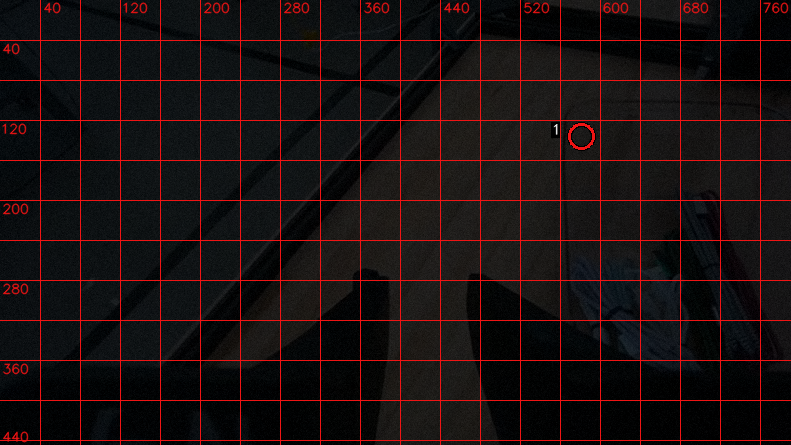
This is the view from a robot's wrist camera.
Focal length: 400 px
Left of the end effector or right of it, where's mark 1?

Pretty sure it's right.

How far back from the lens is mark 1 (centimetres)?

Maybe 47.5 centimetres.

